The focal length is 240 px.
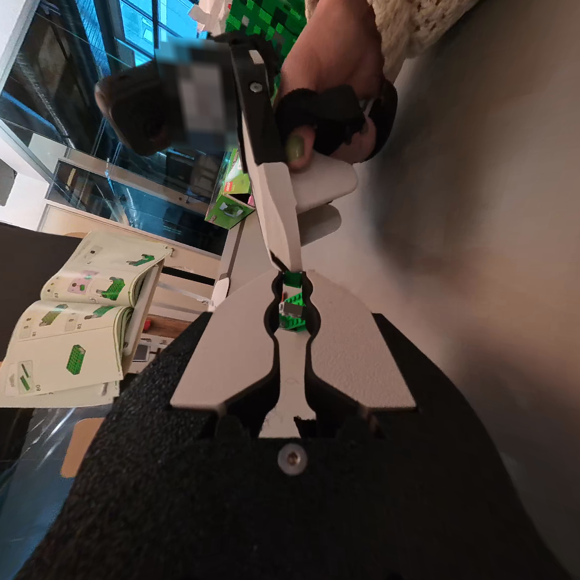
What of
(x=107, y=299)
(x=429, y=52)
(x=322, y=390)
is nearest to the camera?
(x=322, y=390)

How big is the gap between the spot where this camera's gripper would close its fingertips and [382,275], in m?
0.068

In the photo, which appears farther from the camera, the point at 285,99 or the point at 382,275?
the point at 382,275

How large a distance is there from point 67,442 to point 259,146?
4875mm

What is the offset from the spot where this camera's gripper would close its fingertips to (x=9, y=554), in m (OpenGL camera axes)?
(-3.553, -3.356, -2.935)

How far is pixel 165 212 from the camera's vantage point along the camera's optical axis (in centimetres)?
402.0

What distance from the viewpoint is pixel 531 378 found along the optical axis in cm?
9.1

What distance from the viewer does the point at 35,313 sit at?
17.67 inches

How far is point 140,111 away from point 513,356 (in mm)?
242

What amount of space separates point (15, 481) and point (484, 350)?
5336mm

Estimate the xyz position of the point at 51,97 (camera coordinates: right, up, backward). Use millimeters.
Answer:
(-3289, 2648, -3352)

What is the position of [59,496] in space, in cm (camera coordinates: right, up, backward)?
(-316.3, -282.7, -333.7)

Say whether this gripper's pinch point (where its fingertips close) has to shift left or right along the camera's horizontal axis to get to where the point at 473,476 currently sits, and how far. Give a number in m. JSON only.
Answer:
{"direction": "right", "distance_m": 0.037}

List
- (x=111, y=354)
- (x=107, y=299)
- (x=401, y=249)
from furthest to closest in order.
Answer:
(x=107, y=299)
(x=111, y=354)
(x=401, y=249)

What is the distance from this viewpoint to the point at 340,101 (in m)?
0.130

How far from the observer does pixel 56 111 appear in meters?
3.464

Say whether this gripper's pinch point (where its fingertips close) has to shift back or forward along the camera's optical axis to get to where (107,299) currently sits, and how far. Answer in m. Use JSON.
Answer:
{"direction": "forward", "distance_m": 0.344}

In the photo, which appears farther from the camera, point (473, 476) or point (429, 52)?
point (429, 52)

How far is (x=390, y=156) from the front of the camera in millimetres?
194

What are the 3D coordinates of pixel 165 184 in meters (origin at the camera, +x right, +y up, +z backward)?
(-2.136, 1.824, -4.191)

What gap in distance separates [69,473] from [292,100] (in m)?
2.280

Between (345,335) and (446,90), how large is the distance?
187 mm

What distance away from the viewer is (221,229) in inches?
170.69

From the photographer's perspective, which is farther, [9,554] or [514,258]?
[9,554]

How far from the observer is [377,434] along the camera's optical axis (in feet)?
0.198

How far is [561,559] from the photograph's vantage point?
7.5cm

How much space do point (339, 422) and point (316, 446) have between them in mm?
22
